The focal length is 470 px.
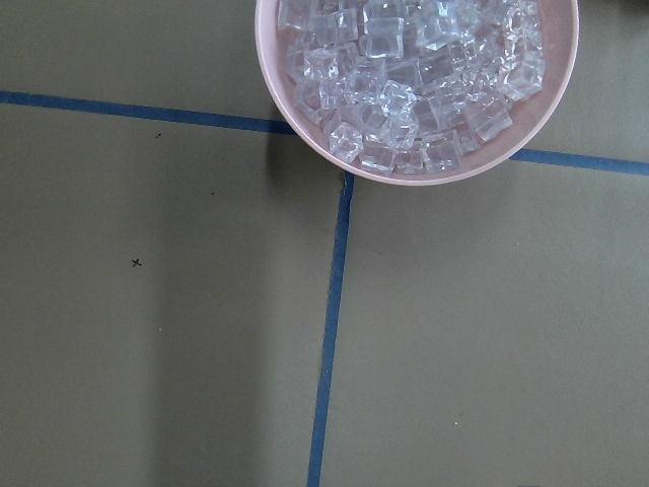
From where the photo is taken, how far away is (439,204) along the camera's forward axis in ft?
1.28

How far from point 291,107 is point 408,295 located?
0.590 ft

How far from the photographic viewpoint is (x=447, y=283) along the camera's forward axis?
0.39 m

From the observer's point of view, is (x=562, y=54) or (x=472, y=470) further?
(x=472, y=470)

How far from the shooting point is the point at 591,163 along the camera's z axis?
38.8cm

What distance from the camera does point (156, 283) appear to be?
1.283 feet

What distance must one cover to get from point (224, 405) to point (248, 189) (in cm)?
18.2

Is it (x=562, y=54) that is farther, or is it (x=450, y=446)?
(x=450, y=446)

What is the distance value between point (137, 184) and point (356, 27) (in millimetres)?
214

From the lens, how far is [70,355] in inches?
15.45

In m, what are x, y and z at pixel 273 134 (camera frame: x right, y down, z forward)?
(-0.044, -0.089, 0.389)

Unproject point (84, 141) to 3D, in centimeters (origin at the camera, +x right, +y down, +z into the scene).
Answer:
(-20.0, -8.3, 38.9)

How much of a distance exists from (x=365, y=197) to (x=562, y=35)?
178 millimetres

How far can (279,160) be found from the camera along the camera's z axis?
0.39 metres

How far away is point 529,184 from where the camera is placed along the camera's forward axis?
389mm

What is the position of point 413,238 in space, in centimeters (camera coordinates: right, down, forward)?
(7.3, -0.3, 39.0)

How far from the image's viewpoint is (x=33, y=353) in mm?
392

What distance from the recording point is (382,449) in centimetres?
39.3

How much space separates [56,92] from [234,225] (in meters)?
0.18

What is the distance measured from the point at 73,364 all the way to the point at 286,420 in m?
0.18

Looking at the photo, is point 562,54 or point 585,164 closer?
point 562,54
